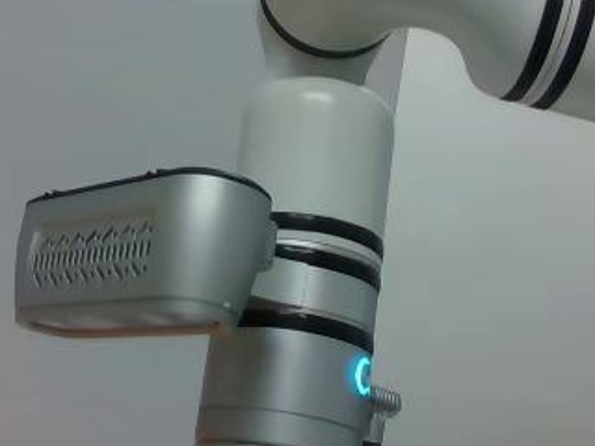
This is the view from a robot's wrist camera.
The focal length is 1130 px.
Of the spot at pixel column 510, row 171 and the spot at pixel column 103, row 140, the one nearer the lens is the spot at pixel column 103, row 140.
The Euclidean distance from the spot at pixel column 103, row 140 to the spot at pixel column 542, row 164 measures 1.98 m.
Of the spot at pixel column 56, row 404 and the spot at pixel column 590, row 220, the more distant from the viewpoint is the spot at pixel column 590, row 220.
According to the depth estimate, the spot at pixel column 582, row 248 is 2.76 m from the camera.
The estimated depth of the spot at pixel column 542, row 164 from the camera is 2.73 m.
